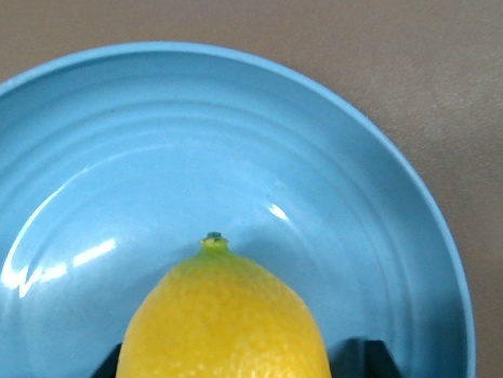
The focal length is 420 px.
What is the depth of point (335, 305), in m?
0.150
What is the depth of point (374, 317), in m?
0.149
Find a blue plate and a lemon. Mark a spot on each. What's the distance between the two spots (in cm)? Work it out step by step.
Blue plate: pixel (80, 177), depth ≈ 14.5 cm
Lemon: pixel (223, 374), depth ≈ 9.6 cm
Difference in the image plane ≈ 7.4 cm
Depth difference = 14.5 - 9.6 = 4.9 cm
Distance = √(difference in the image plane² + depth difference²) = √(7.4² + 4.9²) = 8.9 cm
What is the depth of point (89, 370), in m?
0.146
